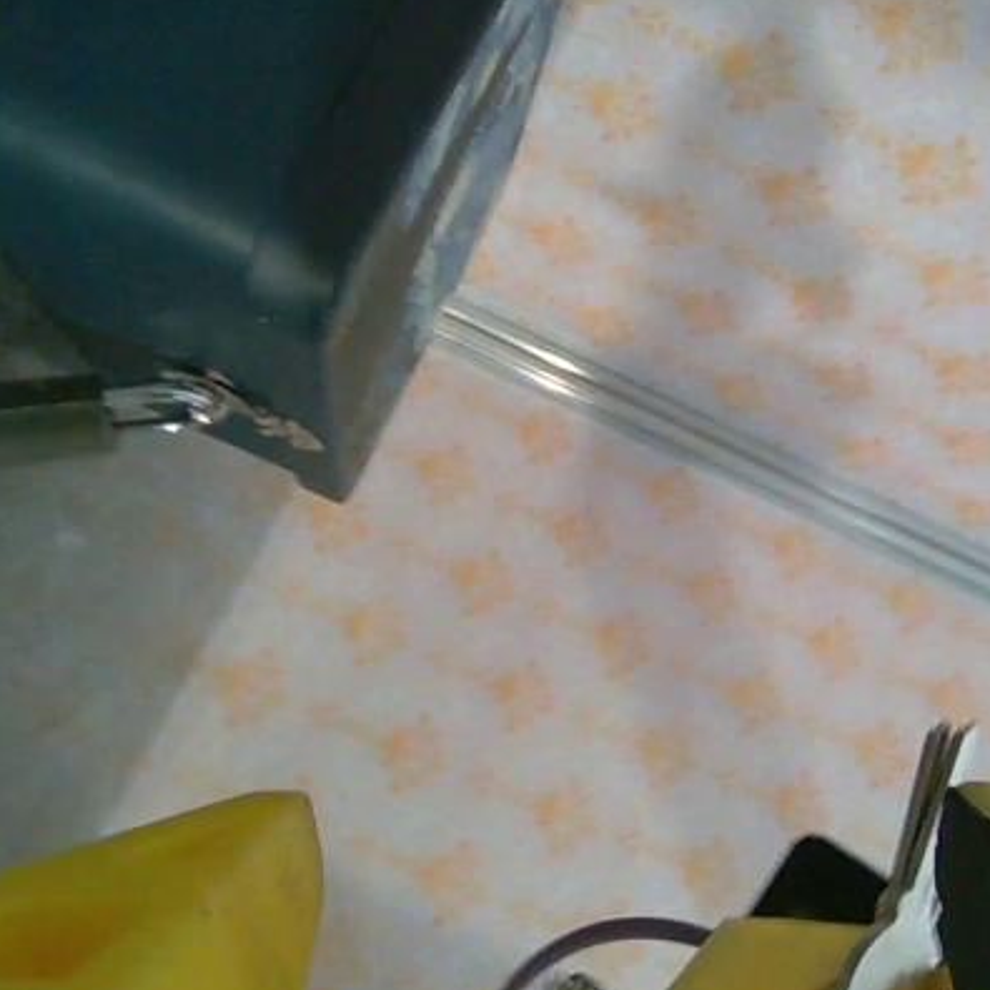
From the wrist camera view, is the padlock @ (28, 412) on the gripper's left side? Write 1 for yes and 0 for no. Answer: 1
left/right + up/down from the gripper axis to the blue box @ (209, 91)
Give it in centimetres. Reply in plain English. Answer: It's 6.8 cm left and 5.8 cm up.
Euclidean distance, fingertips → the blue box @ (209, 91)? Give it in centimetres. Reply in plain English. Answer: Approximately 13.0 cm.
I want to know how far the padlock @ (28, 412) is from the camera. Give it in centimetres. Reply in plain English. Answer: The depth is 20.2 cm.
